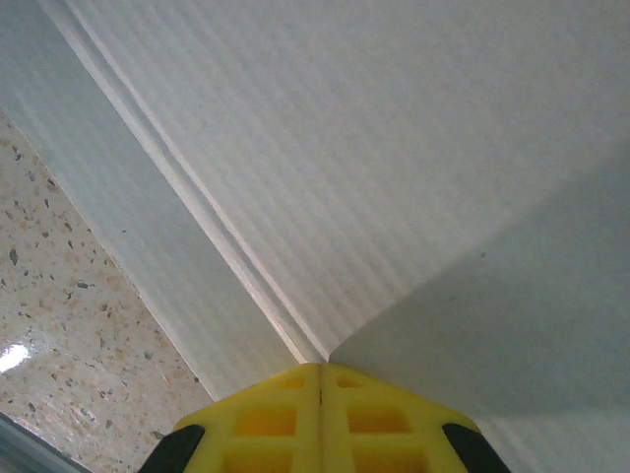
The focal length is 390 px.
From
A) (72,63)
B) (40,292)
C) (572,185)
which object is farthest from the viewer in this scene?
(40,292)

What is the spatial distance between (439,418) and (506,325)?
0.087 feet

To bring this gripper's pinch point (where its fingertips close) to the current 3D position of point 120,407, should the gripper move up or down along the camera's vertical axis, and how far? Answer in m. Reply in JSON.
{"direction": "down", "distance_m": 0.018}

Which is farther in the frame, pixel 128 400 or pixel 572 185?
pixel 128 400

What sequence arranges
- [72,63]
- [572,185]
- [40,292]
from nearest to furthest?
[572,185] < [72,63] < [40,292]

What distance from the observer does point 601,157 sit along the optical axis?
6.8cm

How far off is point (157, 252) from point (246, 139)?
40mm

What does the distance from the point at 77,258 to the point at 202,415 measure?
0.243 feet

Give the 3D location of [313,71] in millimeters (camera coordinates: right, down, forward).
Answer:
(-1, -36, 82)

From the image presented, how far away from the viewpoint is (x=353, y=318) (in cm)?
8.9

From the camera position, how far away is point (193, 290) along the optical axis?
0.102 metres

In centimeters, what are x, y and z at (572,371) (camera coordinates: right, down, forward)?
(5.1, 2.6, 7.7)

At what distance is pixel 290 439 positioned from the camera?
0.059m

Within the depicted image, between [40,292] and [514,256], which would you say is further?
[40,292]

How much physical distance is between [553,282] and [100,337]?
0.398 feet

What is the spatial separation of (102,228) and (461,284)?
0.096m

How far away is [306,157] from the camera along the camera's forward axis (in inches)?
3.37

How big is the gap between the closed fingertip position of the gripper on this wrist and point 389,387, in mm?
22

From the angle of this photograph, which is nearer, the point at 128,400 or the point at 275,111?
the point at 275,111

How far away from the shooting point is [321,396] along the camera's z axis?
0.073m

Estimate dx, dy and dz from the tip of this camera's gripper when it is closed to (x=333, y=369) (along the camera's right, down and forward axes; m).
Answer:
(0.002, -0.006, -0.007)

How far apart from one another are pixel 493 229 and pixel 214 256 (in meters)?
0.065

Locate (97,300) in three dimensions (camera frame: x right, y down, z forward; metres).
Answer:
(-0.065, 0.018, 0.114)

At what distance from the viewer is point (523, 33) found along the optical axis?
0.069 meters

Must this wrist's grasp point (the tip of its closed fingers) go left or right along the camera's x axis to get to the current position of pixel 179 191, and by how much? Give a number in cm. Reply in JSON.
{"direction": "left", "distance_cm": 3.6}

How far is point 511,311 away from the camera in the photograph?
78 mm

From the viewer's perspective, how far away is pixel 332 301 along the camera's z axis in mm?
90
